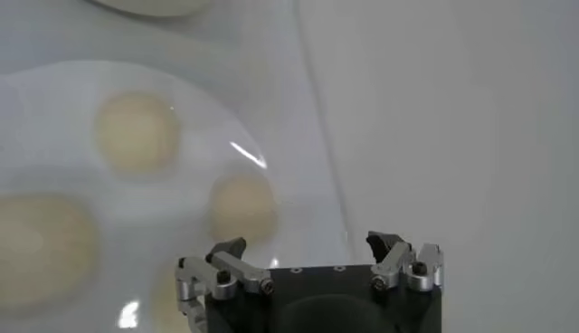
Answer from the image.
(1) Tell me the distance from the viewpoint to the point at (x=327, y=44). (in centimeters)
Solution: 56.7 cm
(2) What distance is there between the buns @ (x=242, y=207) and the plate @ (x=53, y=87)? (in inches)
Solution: 9.1 in
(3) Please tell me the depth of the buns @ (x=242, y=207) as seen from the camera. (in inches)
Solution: 15.3 in
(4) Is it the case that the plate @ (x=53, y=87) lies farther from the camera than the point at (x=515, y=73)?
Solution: No
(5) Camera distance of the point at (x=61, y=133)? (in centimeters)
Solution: 26.7 cm
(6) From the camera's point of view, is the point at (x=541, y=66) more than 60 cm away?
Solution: No
